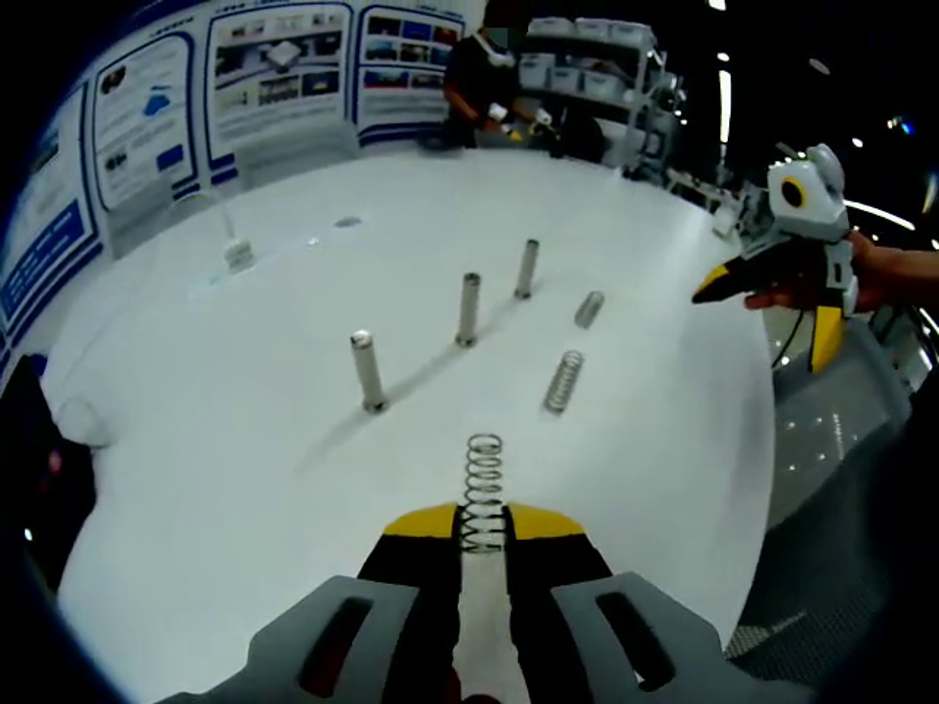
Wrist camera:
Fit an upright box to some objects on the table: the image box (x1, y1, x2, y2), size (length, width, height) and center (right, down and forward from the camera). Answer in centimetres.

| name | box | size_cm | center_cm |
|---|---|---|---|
| metal cylindrical post | [351, 330, 387, 414] | [1.3, 1.2, 5.7] | [-5.8, 1.5, 17.2] |

